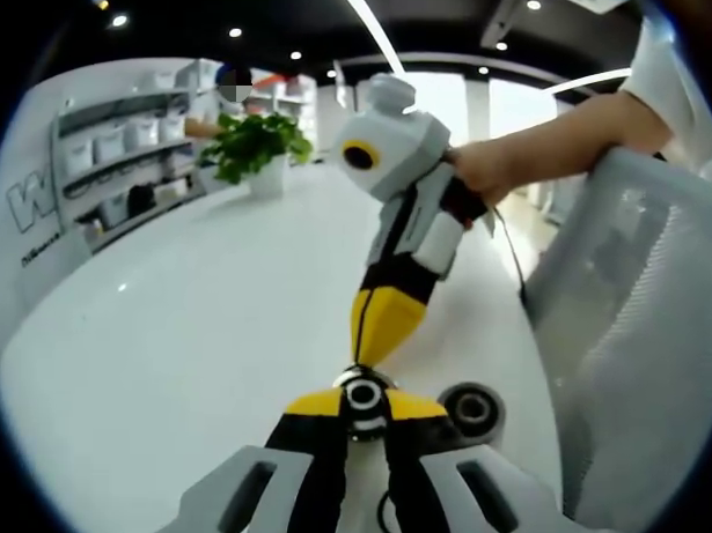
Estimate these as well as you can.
Question: How far is the spot at pixel (402, 402) from the spot at pixel (268, 370) in m? Just the number.
Answer: 0.109

Question: I'm wondering how far the spot at pixel (182, 271) is from the spot at pixel (470, 435). Answer in m. Just the number.
Answer: 0.404

Question: Need the closer of the spot at pixel (268, 370) and the spot at pixel (475, 401) to the camera.
Answer: spot at pixel (475, 401)

Question: Which of the two, the spot at pixel (182, 271) or the spot at pixel (402, 402), is further from the camera?
Answer: spot at pixel (182, 271)

Question: Would you say the spot at pixel (299, 228) is behind the spot at pixel (482, 95), depth-wise, from the camera's view?
Answer: no

Question: does the camera sit more than 0.058 metres from the spot at pixel (470, 435)
Answer: yes

Question: Give an estimate of the distance between the spot at pixel (482, 95) and the spot at pixel (475, 401). Answer in m. Just the number.
Answer: 5.400

